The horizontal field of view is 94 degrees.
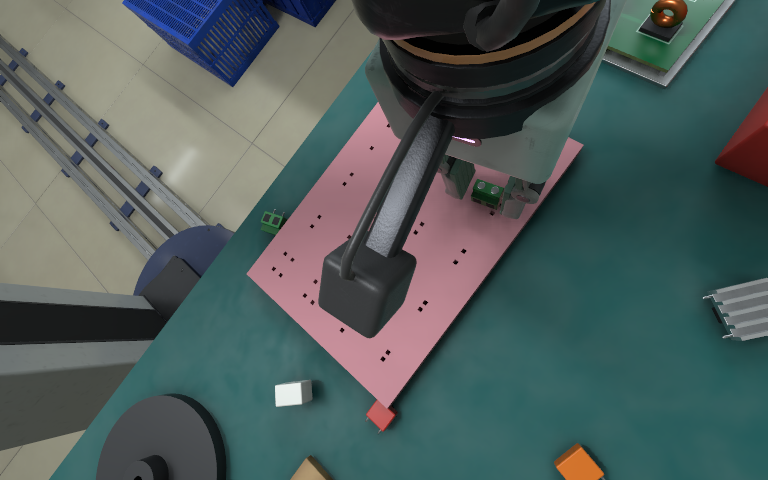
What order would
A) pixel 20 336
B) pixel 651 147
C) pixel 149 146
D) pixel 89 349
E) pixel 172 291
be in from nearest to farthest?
pixel 651 147 < pixel 20 336 < pixel 89 349 < pixel 172 291 < pixel 149 146

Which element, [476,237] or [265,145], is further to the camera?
[265,145]

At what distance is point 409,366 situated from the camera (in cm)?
25.6

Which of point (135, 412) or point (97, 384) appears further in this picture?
point (97, 384)

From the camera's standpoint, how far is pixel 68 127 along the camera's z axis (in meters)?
1.67

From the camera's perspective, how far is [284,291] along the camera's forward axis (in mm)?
297

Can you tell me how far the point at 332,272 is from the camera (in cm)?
11.2

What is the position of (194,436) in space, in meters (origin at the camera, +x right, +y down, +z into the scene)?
(-0.152, 0.157, 0.289)

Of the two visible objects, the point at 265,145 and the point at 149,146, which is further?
the point at 149,146

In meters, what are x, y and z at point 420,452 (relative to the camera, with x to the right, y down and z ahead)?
(0.025, 0.148, 0.252)

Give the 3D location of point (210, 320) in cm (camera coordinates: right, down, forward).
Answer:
(-15.5, 7.2, 32.3)

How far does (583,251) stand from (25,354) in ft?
2.84

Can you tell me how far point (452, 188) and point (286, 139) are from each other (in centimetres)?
123.0

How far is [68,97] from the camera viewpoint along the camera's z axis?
5.716 feet

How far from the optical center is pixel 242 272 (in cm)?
32.6

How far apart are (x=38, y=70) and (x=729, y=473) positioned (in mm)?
2768

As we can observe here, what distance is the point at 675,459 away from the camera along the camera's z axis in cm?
21.4

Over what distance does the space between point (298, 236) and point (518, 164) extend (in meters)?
0.21

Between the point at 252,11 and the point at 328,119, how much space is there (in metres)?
1.36

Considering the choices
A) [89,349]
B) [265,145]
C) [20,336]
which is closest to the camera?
[20,336]

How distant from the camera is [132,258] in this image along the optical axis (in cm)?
142.0

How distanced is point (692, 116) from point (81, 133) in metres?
2.20

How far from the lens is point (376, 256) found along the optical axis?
11.6cm
